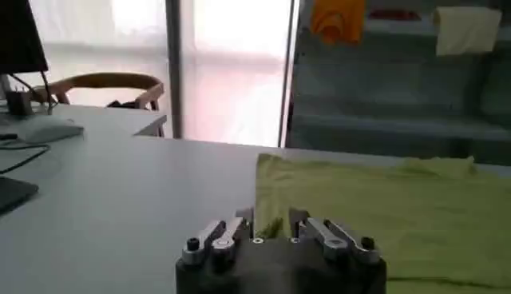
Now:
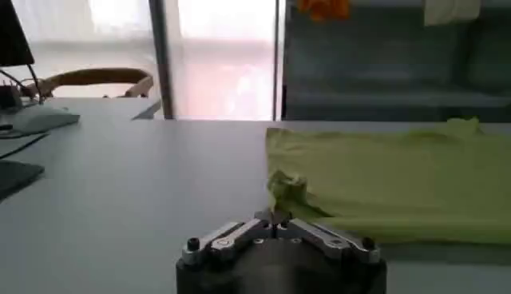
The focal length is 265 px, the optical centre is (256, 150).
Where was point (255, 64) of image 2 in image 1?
[264, 79]
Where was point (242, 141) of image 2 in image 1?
[238, 169]
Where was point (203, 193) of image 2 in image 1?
[190, 229]
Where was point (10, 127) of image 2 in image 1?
[15, 136]
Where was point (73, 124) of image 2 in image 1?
[76, 136]
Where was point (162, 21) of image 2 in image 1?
[177, 31]
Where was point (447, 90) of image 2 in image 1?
[457, 120]
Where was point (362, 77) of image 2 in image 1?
[371, 99]
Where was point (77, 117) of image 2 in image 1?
[81, 129]
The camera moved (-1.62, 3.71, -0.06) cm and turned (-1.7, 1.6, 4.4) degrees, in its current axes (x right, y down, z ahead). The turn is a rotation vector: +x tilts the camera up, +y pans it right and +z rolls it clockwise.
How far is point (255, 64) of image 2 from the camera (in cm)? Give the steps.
In image 1: (264, 79)
Lens distortion: small
Without the rotation = (264, 79) rotated by (1.7, -1.6, -4.4) degrees = (251, 70)
Shift in y = 70 - 64 = 6 px, too small to triangulate
Depth by eye ≈ 158.9 cm
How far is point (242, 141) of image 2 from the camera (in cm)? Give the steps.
In image 1: (238, 169)
Lens distortion: small
Without the rotation = (238, 169) rotated by (1.7, -1.6, -4.4) degrees = (232, 163)
Shift in y = 163 - 141 = 22 px
Pixels from centre = 163 - 150 = 13 px
Depth = (focal length * move down - pixels from centre * move ahead) / shift = (265 * 3.71 - 13 * (-0.06)) / 22 = (983.15 - (-0.78)) / 22 = 983.93 / 22 = 44.7 cm
